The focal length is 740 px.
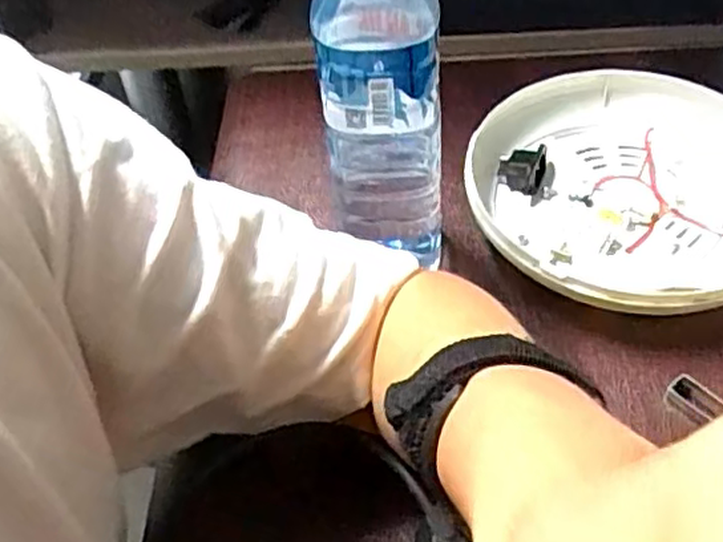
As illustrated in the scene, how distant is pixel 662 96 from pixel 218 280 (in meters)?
0.391

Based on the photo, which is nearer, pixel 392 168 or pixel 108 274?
pixel 108 274

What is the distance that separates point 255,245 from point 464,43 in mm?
393

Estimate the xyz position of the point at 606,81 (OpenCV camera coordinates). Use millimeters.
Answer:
(179, -138, 534)

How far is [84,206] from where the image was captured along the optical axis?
0.804ft

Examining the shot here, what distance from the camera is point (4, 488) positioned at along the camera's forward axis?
8.68 inches

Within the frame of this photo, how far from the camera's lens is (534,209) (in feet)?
1.600

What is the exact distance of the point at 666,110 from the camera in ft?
1.706

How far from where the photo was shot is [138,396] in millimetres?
288

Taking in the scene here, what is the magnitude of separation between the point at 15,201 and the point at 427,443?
14.2cm

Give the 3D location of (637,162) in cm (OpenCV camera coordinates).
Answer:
(18.9, -7.4, 50.0)

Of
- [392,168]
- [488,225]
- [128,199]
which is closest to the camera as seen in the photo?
[128,199]

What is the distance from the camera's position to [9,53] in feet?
0.813

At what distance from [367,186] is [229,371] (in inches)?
6.12

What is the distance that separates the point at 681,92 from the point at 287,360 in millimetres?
378

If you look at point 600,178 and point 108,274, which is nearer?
point 108,274

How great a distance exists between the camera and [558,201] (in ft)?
1.594

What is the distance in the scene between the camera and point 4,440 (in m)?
0.220

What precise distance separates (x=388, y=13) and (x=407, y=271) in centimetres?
14.6

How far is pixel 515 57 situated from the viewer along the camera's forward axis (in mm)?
624

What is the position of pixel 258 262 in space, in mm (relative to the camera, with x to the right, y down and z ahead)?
(-39, -3, 289)

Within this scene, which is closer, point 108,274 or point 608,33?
point 108,274

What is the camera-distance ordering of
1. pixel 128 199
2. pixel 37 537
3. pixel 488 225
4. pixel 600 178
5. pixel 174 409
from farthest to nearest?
pixel 600 178 > pixel 488 225 > pixel 174 409 > pixel 128 199 > pixel 37 537
